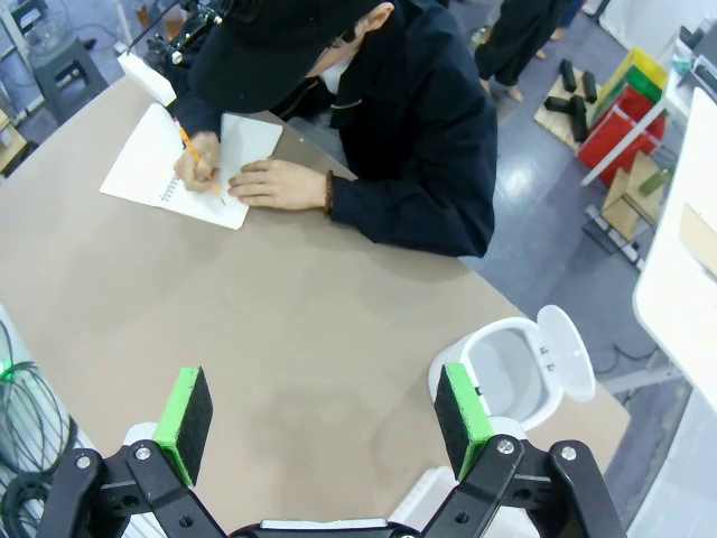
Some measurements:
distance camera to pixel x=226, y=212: 61 centimeters
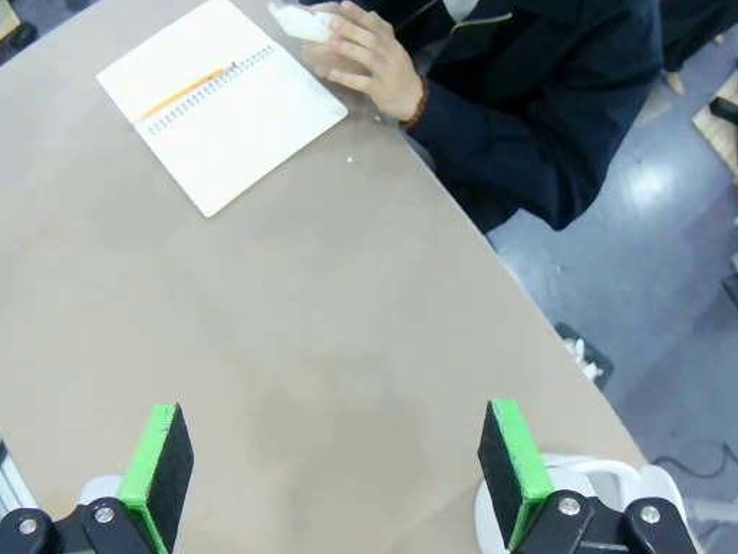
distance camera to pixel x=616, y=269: 157 centimeters
